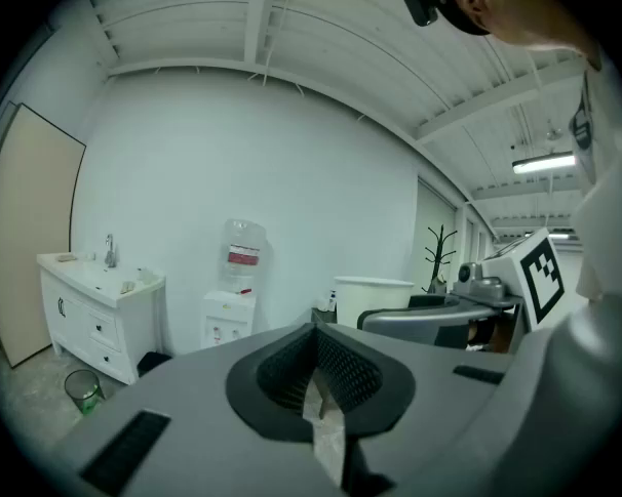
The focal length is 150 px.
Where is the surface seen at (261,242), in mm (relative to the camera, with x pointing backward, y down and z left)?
(-938, -39, 309)

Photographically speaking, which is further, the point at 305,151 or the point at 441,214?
the point at 441,214

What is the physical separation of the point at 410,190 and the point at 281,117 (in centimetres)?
163.3

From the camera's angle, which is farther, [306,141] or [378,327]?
[306,141]

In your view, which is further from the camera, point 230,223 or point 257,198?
point 257,198

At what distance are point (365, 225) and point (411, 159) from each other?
4.219ft

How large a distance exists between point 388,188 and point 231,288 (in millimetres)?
1737

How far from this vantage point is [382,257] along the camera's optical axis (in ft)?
4.967

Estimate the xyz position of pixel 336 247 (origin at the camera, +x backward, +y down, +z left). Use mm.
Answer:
(-1327, -9, -218)

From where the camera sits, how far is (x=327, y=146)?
4.202 feet

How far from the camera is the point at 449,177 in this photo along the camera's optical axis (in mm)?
1810

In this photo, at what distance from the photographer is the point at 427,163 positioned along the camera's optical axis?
5.935 feet

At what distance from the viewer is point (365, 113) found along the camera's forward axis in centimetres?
127.4

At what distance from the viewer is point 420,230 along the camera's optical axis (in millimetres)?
1933

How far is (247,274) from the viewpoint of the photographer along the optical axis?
87.2 centimetres

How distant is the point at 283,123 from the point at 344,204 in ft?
2.974

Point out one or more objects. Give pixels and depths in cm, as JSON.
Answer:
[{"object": "dispenser", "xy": [235, 299], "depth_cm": 82.4}]

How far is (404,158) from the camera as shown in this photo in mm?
1636
